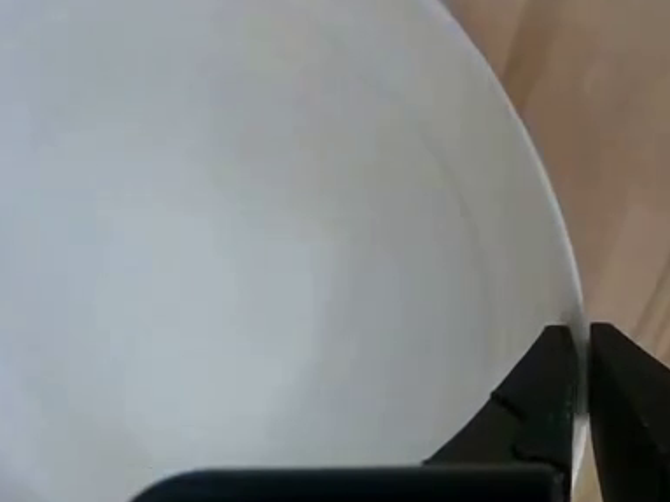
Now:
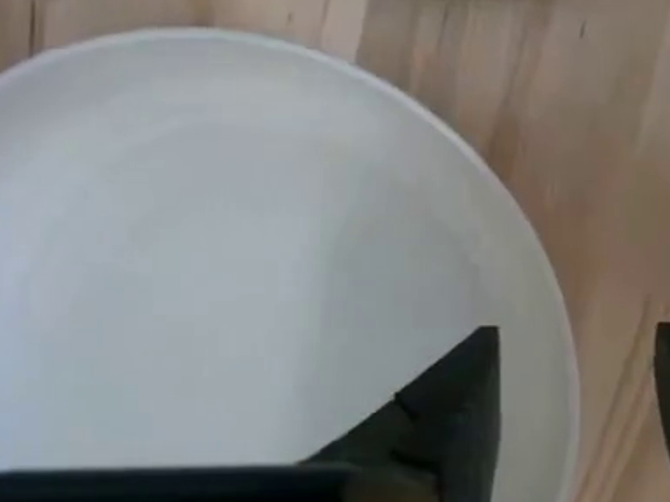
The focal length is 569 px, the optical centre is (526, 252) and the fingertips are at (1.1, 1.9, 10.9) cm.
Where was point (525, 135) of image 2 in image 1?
[563, 17]
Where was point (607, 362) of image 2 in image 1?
[635, 283]
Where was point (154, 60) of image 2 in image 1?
out of view
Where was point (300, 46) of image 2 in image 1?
out of view
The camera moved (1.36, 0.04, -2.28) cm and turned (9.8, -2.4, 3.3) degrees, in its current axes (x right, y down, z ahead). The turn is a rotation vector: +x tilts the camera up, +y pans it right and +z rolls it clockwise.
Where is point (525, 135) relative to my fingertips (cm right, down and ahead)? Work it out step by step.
Match in image 1: (563, 17)
Lens distortion: small
Corrected for the turn = (563, 17) rotated by (-9.8, 2.4, -3.3) degrees = (574, 122)
Disparity in x = 574 - 525 = 49 px
Pixels from centre = 574 - 526 = 48 px
Depth = (focal length * move right - pixels from centre * move ahead) / disparity = (569 * 1.36 - 48 * (-2.28)) / 49 = (773.84 - (-109.44)) / 49 = 883.28 / 49 = 18.0 cm
Right of the camera = (x - centre x) * depth / focal length = (525 - 526) * 18.0 / 569 = 0.0 cm
Down from the camera = (y - centre y) * depth / focal length = (135 - 252) * 18.0 / 569 = -3.7 cm
Offset = (right, down, depth) - fingertips = (0.0, -3.7, 18.0) - (1.1, 1.9, 10.9) = (-1.1, -5.6, 7.1) cm
Between the fingers? no
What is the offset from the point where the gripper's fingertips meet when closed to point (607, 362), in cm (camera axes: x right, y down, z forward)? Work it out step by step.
Match in image 1: (635, 283)
Lens distortion: small
Corrected for the turn = (635, 283) rotated by (-9.8, 2.4, -3.3) degrees = (667, 376)
Disparity in x = 667 - 607 = 60 px
Pixels from centre = 667 - 526 = 141 px
Depth = (focal length * move right - pixels from centre * move ahead) / disparity = (569 * 1.36 - 141 * (-2.28)) / 60 = (773.84 - (-321.48)) / 60 = 1095.32 / 60 = 18.3 cm
Right of the camera = (x - centre x) * depth / focal length = (607 - 526) * 18.3 / 569 = 2.6 cm
Down from the camera = (y - centre y) * depth / focal length = (362 - 252) * 18.3 / 569 = 3.5 cm
Offset = (right, down, depth) - fingertips = (2.6, 3.5, 18.3) - (1.1, 1.9, 10.9) = (1.5, 1.6, 7.4) cm
Between the fingers? no
